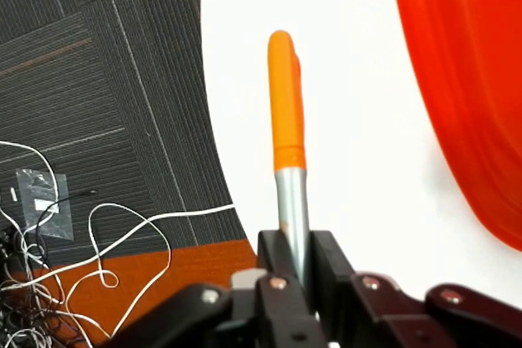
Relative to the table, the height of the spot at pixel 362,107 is 0 centimetres.
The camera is 27 centimetres above the table.
